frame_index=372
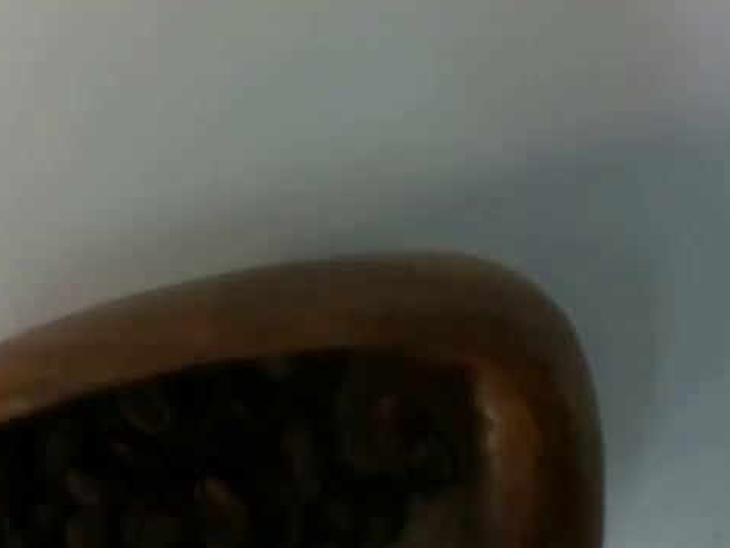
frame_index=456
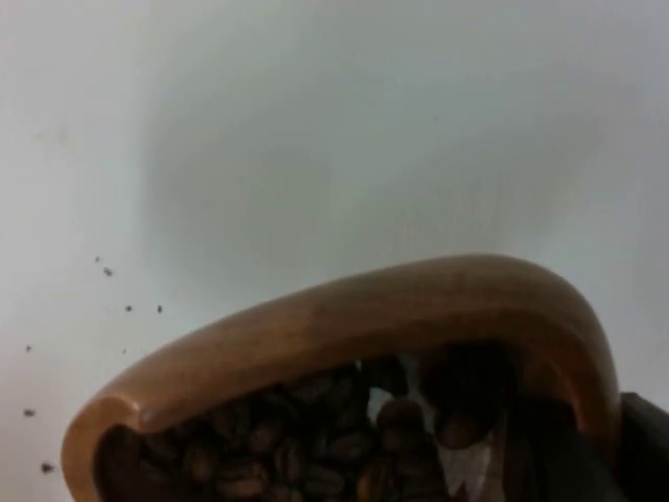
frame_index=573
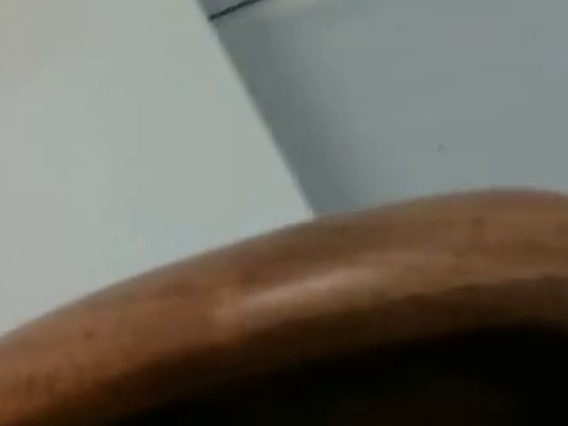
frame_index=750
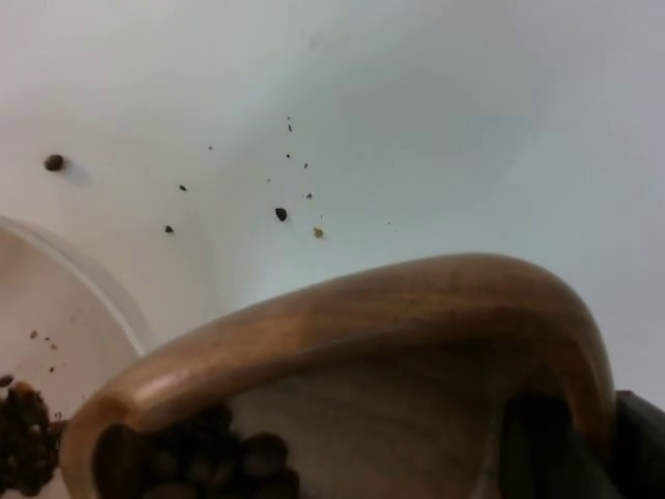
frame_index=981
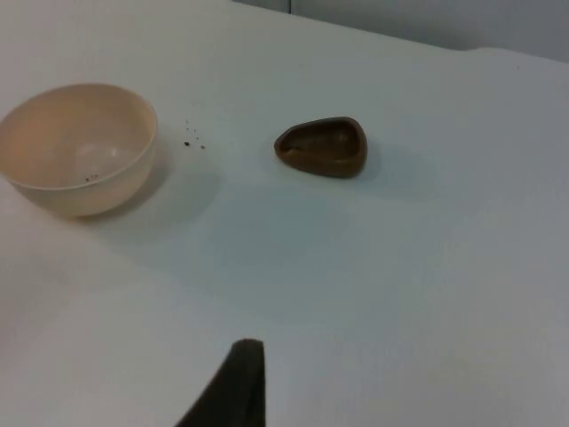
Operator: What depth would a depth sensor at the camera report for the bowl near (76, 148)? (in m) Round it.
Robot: 0.56 meters
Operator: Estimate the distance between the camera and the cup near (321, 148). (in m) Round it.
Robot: 0.55 meters
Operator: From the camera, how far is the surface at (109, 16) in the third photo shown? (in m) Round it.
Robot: 0.50 meters
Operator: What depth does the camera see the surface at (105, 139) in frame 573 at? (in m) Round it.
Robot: 0.49 meters
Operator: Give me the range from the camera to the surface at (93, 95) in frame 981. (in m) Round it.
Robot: 0.54 meters
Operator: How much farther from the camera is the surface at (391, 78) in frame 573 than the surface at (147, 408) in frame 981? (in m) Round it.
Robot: 0.16 meters
